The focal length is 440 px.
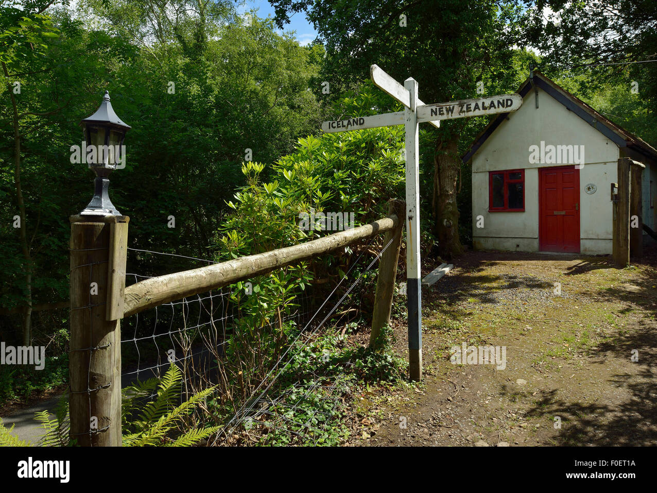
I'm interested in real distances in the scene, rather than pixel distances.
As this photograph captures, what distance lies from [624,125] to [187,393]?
115 ft

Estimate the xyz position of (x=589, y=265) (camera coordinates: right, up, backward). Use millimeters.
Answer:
(6091, -431, -10263)

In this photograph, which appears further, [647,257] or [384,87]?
[647,257]

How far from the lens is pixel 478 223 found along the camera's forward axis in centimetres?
1435

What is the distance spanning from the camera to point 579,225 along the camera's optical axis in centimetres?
1271

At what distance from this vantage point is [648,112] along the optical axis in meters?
23.9

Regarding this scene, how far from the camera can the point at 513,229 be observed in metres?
13.9

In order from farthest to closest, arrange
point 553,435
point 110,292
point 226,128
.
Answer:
1. point 226,128
2. point 553,435
3. point 110,292

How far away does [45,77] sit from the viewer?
29.5ft

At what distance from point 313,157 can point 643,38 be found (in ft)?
50.5

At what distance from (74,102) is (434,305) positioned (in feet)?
27.3

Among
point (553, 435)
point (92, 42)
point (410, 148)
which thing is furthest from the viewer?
point (92, 42)

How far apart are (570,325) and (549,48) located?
11.8 meters

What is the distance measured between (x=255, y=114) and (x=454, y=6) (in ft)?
29.1

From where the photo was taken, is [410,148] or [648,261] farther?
[648,261]

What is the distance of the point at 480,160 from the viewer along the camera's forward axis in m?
14.5

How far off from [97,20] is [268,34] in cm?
936

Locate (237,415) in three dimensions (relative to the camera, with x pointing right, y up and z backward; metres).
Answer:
(-0.71, -1.32, -3.43)

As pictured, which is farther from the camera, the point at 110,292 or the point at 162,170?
the point at 162,170

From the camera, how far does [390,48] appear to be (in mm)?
11132

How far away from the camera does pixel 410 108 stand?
4.54 metres

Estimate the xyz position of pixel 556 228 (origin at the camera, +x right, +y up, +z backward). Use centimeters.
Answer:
(686, 53, -1321)

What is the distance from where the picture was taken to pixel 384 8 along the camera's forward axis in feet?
35.3
